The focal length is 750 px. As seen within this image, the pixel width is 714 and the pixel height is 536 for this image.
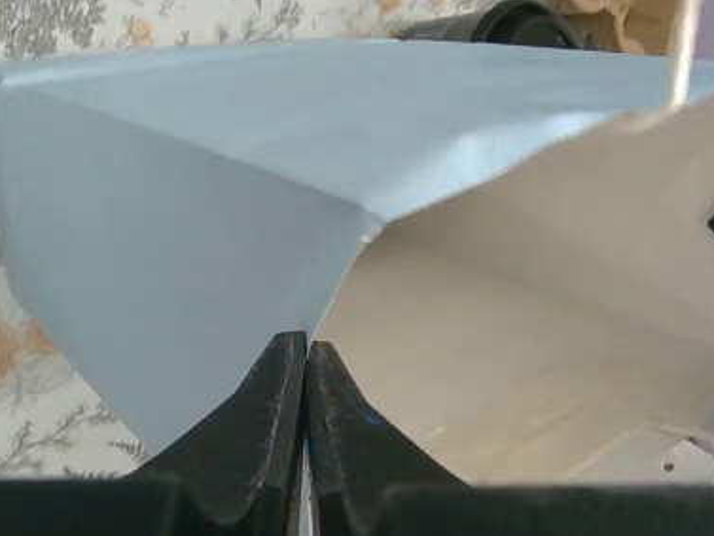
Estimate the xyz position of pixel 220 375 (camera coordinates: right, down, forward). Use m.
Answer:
(-0.035, 0.028, 0.188)

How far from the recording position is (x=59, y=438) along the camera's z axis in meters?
0.42

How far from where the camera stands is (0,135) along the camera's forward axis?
28.5 cm

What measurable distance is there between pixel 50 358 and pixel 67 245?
172mm

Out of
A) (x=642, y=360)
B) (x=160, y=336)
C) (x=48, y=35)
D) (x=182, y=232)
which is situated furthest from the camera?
(x=48, y=35)

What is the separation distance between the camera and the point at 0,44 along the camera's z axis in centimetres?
34.8

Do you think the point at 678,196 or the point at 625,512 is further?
the point at 678,196

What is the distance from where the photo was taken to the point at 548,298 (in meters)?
0.34

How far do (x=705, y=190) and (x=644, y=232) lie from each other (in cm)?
2.9

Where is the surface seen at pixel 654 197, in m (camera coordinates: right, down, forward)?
(0.112, -0.027, 0.287)

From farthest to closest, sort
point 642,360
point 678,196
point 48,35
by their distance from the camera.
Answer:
1. point 48,35
2. point 642,360
3. point 678,196

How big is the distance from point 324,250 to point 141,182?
8.1 centimetres

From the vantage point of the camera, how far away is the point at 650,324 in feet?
1.03

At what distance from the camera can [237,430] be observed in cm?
9.2

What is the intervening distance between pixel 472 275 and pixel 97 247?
0.18 metres

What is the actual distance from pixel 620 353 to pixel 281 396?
0.25m

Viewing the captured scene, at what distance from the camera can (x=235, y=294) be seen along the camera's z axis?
0.18 m

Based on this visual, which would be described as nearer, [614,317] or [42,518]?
[42,518]

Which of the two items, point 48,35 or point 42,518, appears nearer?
point 42,518

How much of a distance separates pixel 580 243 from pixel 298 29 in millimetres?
237

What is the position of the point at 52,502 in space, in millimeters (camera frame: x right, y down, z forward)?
(-13, 10, 32)

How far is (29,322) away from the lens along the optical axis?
0.39 metres

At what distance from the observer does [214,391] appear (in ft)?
0.63
